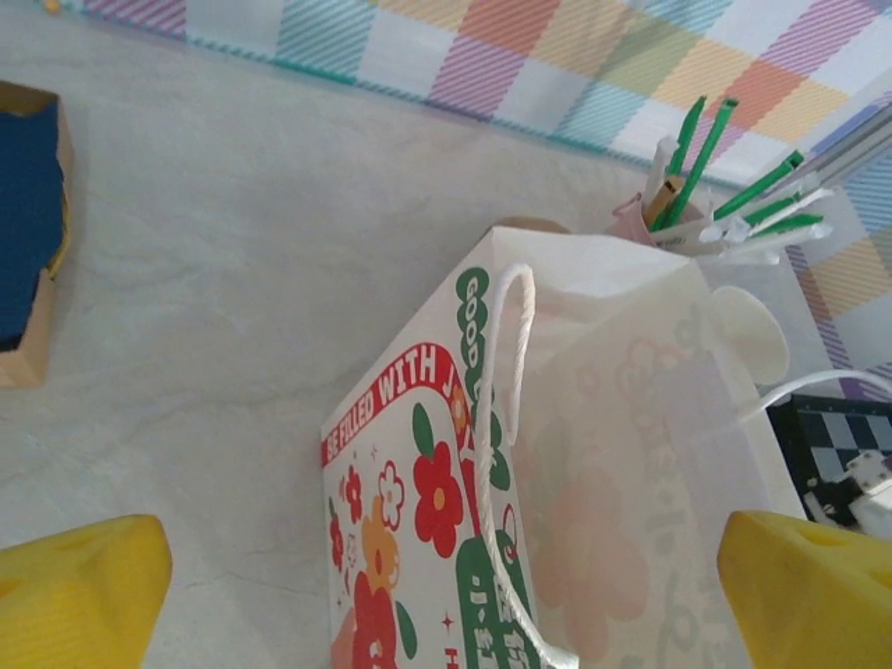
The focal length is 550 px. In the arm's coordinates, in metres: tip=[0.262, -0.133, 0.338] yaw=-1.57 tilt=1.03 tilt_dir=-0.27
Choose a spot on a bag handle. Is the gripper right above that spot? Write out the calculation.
Bag handle: at (484, 403)
Where the gripper would land: (237, 616)
Error right in the image ≈ 0.040 m
Error up in the image ≈ 0.053 m
Image right, in the arm's axes = (cos(yaw), sin(yaw)) = (cos(-1.57), sin(-1.57)) = (0.001, -1.000)
Image up, in the arm's axes = (-sin(yaw), cos(yaw)) = (1.000, 0.001)
Move = error right × image right + error up × image up = 0.040 × (0.001, -1.000) + 0.053 × (1.000, 0.001) = (0.053, -0.040) m
New position = tip + move = (0.262, -0.133) + (0.053, -0.040) = (0.315, -0.173) m
Length of the move = √(0.053² + (-0.040)²) = 0.066 m
Lined up (within 0.02 m)? 0.066 ≥ 0.02, so no
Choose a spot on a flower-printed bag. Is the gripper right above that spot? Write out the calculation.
Flower-printed bag: at (655, 446)
Where the gripper would land: (237, 616)
Error right in the image ≈ 0.169 m
Error up in the image ≈ 0.071 m
Image right, in the arm's axes = (cos(yaw), sin(yaw)) = (cos(-1.57), sin(-1.57)) = (0.001, -1.000)
Image up, in the arm's axes = (-sin(yaw), cos(yaw)) = (1.000, 0.001)
Move = error right × image right + error up × image up = 0.169 × (0.001, -1.000) + 0.071 × (1.000, 0.001) = (0.071, -0.169) m
New position = tip + move = (0.262, -0.133) + (0.071, -0.169) = (0.333, -0.302) m
Length of the move = √(0.071² + (-0.169)²) = 0.183 m
Lined up (within 0.02 m)? 0.183 ≥ 0.02, so no
